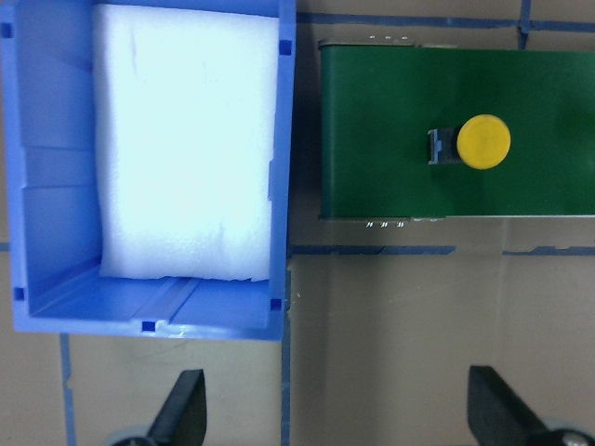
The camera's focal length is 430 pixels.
From the look of it, the spot at (381,101) is 0.370m from the camera.
The spot at (417,169) is at a depth of 0.377m.
Comparing how far the spot at (548,102) and the spot at (158,387) are from the camera, the farther is the spot at (158,387).
From the look of it, the spot at (246,367) is 0.476m from the camera.
From the look of it, the spot at (118,381) is 0.472m from the camera.
